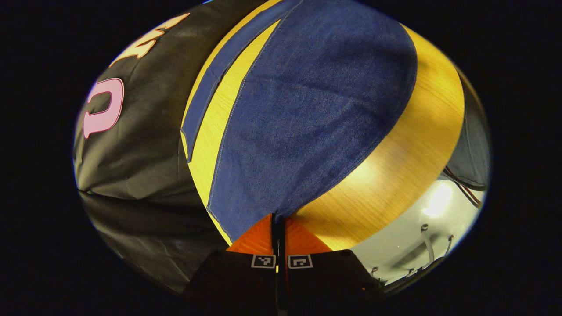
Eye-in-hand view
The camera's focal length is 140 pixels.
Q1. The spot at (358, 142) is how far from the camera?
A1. About 8.8 cm.

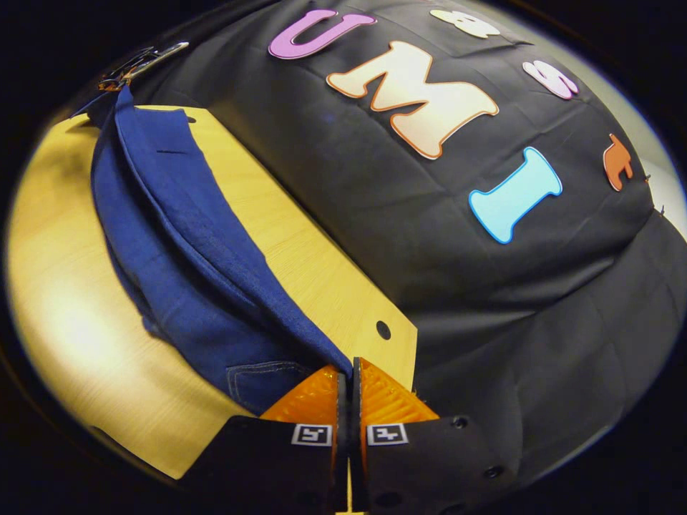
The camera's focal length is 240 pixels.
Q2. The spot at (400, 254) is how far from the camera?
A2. About 68.3 cm.

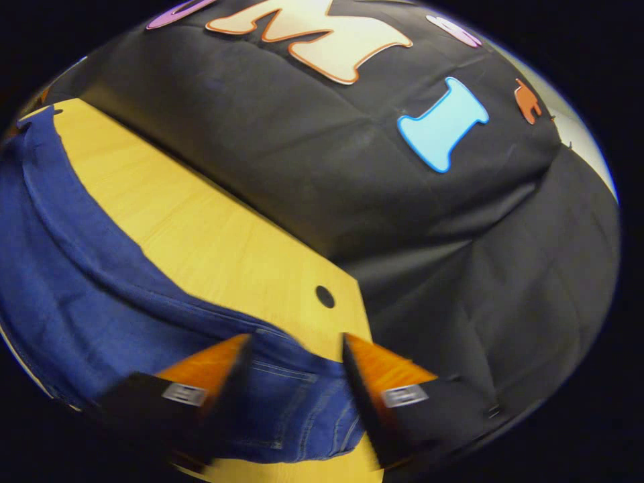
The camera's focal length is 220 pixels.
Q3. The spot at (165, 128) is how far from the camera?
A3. About 35.7 cm.

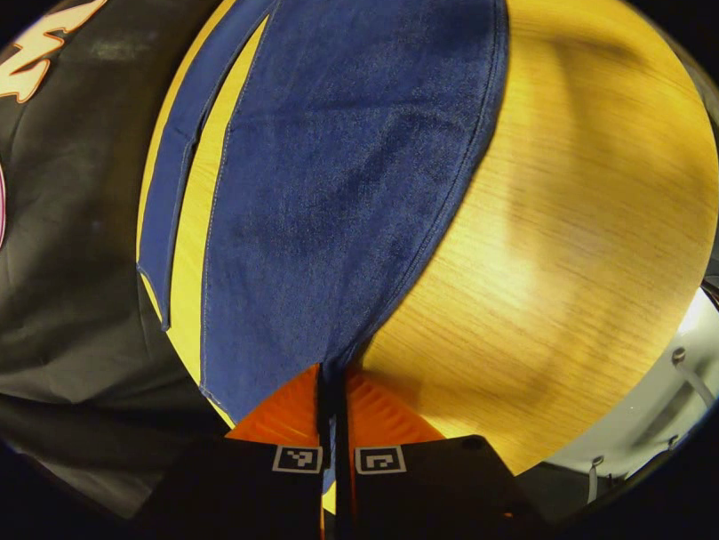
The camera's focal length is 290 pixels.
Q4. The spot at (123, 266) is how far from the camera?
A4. About 57.4 cm.

